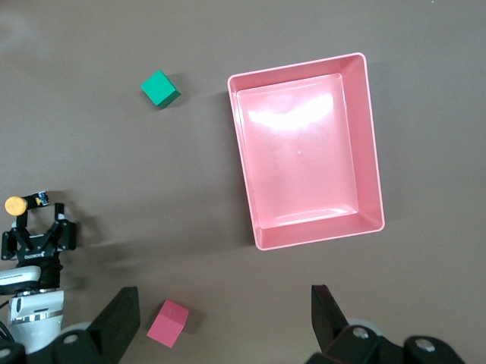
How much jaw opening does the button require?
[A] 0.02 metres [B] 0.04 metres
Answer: B
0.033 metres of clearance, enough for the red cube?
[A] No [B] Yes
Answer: A
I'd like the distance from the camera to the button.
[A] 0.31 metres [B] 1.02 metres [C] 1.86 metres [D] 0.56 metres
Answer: D
